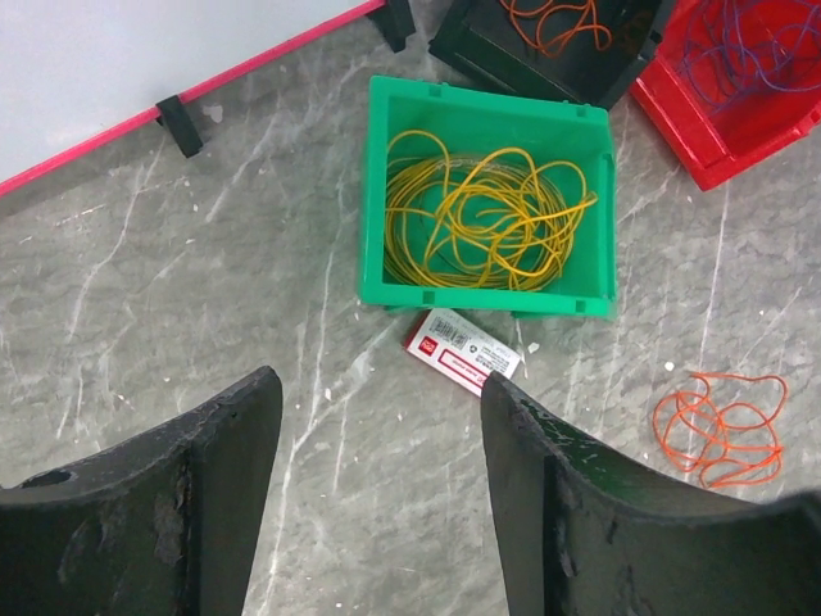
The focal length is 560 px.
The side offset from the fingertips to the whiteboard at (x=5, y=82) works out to 19.5 cm left.
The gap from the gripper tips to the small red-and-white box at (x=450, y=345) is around 20.9 cm.
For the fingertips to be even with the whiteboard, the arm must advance 17.9 cm.
